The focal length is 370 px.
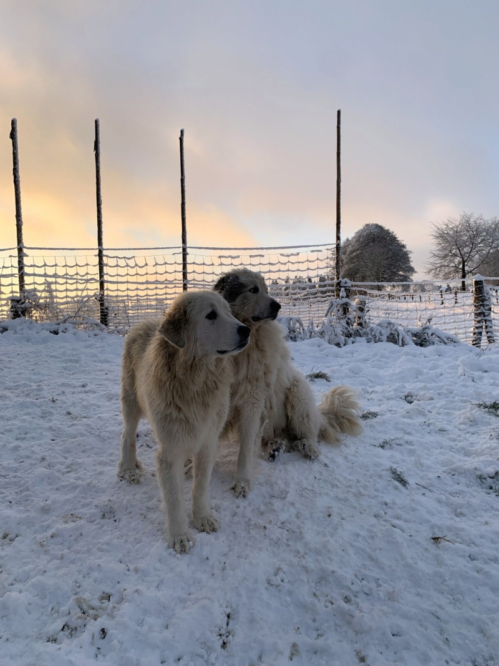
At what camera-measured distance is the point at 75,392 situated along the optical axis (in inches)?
180

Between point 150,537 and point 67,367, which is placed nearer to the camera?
point 150,537

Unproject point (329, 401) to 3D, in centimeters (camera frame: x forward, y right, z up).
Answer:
(377, 81, -70)

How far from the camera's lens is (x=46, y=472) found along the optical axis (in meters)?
2.74

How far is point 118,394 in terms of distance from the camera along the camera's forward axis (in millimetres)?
4684

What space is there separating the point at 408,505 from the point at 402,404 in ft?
7.07

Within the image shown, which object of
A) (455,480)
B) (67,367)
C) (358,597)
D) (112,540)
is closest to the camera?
(358,597)

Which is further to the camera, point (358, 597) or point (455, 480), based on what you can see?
point (455, 480)

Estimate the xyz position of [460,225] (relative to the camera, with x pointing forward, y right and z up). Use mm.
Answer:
(27484, 15738, 8043)

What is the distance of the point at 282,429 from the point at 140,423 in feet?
5.47

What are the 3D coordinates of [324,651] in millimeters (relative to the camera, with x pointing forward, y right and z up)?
(1539, 311, -1330)

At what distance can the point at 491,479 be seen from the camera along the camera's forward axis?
9.11ft

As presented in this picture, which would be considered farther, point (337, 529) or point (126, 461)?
point (126, 461)

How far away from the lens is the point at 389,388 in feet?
16.6

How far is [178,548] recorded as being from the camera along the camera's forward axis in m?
2.06

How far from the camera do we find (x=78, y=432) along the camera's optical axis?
3.46 m

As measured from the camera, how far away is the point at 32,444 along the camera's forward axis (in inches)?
125

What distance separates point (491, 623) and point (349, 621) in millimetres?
623

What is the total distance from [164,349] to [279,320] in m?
6.64

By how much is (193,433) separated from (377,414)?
8.53ft

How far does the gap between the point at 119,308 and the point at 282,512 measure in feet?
29.1

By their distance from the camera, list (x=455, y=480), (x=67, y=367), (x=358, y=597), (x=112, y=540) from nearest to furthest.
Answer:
(x=358, y=597)
(x=112, y=540)
(x=455, y=480)
(x=67, y=367)

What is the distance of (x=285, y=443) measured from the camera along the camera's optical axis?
3.33m
